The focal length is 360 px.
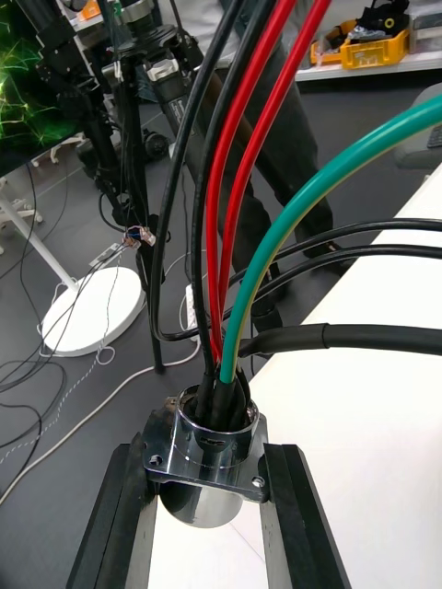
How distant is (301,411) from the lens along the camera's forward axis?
1.110ft

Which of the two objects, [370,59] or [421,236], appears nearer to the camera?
[421,236]

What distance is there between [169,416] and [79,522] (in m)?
1.269

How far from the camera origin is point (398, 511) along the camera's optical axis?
0.259 meters

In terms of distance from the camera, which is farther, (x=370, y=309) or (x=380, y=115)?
(x=380, y=115)

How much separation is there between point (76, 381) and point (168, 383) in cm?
44.9

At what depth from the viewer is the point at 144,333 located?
5.320 ft

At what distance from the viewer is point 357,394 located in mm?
331

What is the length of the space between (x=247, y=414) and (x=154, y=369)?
1395mm

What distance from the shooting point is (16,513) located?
1.203 m

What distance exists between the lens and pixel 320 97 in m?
2.720

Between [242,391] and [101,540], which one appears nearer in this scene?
[101,540]

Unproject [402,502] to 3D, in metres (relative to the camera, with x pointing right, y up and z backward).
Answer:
(0.136, -0.154, -0.262)

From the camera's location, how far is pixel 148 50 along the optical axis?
1.863 feet

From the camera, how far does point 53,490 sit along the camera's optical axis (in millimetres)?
1217

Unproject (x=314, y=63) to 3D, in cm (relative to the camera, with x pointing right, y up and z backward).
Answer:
(72.4, 172.4, -268.4)

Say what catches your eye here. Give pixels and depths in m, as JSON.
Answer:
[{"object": "round metal socket", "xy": [204, 460], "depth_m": 0.102}]

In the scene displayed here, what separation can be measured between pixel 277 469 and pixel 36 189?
3.825 metres
